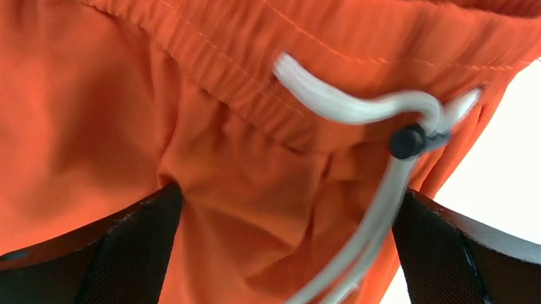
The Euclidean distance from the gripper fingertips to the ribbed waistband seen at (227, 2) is 7.5 cm.
